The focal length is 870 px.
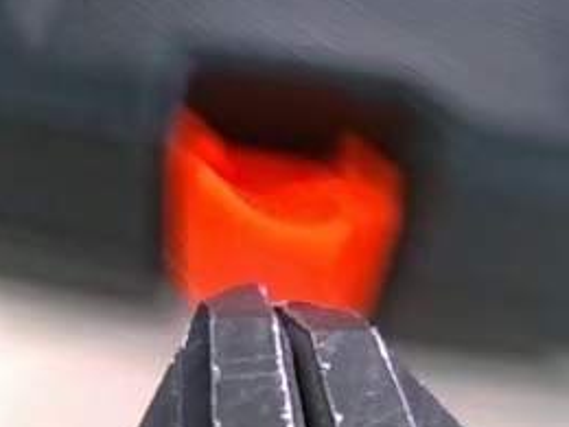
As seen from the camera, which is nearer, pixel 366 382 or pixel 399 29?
pixel 366 382

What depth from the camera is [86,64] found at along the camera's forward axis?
11.2 centimetres

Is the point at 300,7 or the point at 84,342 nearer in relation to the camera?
the point at 300,7

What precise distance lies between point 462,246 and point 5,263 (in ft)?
0.233

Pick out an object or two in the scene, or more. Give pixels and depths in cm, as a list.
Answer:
- latch (276, 213): 11.6 cm

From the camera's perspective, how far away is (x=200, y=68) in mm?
113

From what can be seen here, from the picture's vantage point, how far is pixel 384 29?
0.388 ft

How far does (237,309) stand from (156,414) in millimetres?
20

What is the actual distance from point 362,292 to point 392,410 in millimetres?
52

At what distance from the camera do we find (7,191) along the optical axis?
0.123m

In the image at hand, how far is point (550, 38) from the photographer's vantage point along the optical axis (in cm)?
12.2

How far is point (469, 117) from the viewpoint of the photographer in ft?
0.367

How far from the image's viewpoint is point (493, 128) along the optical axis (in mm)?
112

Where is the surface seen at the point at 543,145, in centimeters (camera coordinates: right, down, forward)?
(3.2, -0.8, 11.3)

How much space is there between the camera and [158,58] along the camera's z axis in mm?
112

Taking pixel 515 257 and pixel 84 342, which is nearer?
pixel 515 257

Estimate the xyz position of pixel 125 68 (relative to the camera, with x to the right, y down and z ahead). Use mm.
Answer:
(-20, -18, 112)
